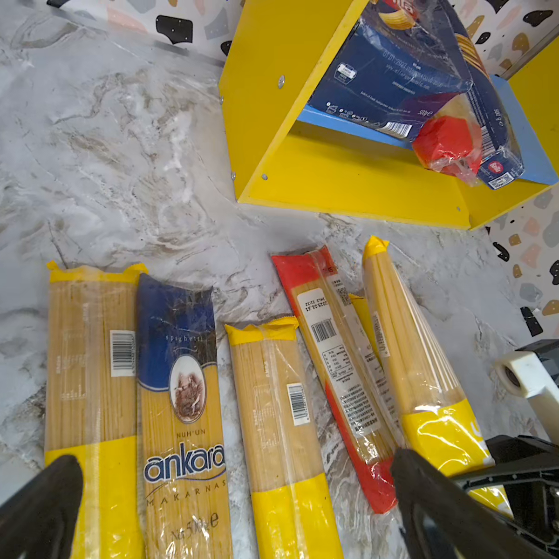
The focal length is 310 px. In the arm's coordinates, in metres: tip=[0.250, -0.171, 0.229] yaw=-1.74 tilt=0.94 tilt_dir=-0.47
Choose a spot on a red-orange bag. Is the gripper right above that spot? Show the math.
Red-orange bag: pixel (336, 358)
Where the gripper would land: (147, 458)
Offset right in the image ≈ 0.205 m
Offset up in the image ≈ 0.093 m
Image right, in the arm's axes = (cos(yaw), sin(yaw)) = (cos(-1.74), sin(-1.74)) = (-0.168, -0.986)
Image up, in the arm's axes = (-sin(yaw), cos(yaw)) = (0.986, -0.168)
Move = offset right × image right + offset up × image up = 0.205 × (-0.168, -0.986) + 0.093 × (0.986, -0.168) = (0.057, -0.218) m
Goal = tip + move = (0.250, -0.171) + (0.057, -0.218) = (0.307, -0.389) m
Distance to move = √(0.057² + (-0.218)²) = 0.225 m
Lined up (within 0.02 m)? 0.225 ≥ 0.02, so no
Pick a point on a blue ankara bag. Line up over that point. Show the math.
Blue ankara bag: pixel (186, 412)
Where the gripper would land: (147, 458)
Offset right in the image ≈ 0.030 m
Offset up in the image ≈ 0.033 m
Image right, in the arm's axes = (cos(yaw), sin(yaw)) = (cos(-1.74), sin(-1.74)) = (-0.168, -0.986)
Image up, in the arm's axes = (-sin(yaw), cos(yaw)) = (0.986, -0.168)
Move = offset right × image right + offset up × image up = 0.030 × (-0.168, -0.986) + 0.033 × (0.986, -0.168) = (0.027, -0.035) m
Goal = tip + move = (0.250, -0.171) + (0.027, -0.035) = (0.277, -0.206) m
Distance to move = √(0.027² + (-0.035)²) = 0.044 m
Already lined up (within 0.02 m)? 0.044 ≥ 0.02, so no
